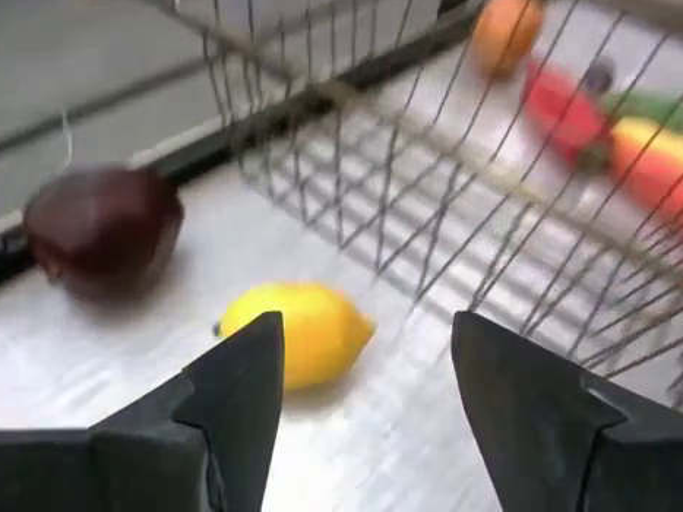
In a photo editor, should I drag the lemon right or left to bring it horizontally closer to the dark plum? Left.
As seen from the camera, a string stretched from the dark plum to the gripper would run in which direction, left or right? Right.
